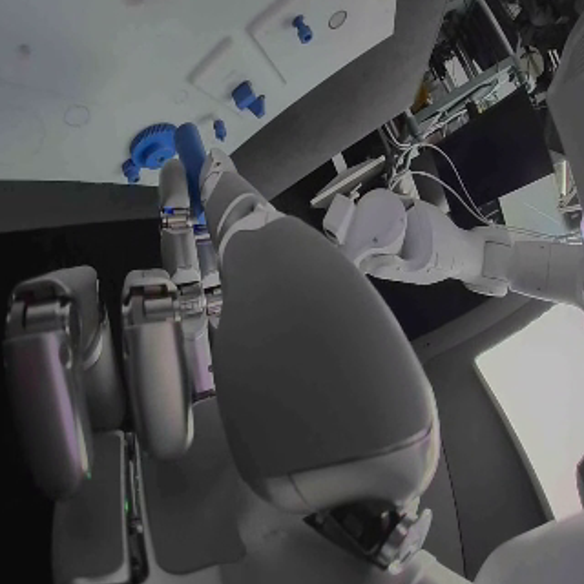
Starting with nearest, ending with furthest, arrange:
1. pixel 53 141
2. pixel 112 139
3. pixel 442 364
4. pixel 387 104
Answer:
pixel 53 141 < pixel 112 139 < pixel 387 104 < pixel 442 364

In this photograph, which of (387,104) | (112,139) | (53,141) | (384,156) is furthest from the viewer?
(384,156)

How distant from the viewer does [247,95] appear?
0.214 m

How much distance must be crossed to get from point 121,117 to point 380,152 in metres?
1.936

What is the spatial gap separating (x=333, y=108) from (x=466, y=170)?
4.030 ft

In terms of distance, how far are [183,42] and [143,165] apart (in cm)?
12.7

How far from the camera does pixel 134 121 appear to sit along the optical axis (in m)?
0.178

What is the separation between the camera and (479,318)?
7.862 feet

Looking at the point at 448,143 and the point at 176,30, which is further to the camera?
the point at 448,143

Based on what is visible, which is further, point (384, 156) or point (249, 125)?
point (384, 156)

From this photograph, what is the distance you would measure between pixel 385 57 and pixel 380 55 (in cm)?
2.1

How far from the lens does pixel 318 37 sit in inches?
7.92

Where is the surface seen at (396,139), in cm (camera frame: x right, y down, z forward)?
(62.7, -67.8, 124.0)

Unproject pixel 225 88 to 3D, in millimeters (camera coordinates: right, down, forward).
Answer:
(-66, -167, 209)

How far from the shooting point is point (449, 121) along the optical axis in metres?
1.262

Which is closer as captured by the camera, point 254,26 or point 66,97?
point 66,97

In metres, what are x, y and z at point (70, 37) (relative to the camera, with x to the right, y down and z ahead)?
(-0.135, -0.122, 0.074)

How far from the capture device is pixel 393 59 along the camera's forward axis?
32.1 centimetres

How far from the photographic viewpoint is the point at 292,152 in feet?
1.661

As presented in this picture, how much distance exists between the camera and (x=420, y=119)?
92.7cm

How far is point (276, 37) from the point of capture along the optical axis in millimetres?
177

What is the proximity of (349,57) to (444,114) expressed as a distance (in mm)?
1198

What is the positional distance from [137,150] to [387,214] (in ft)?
1.040
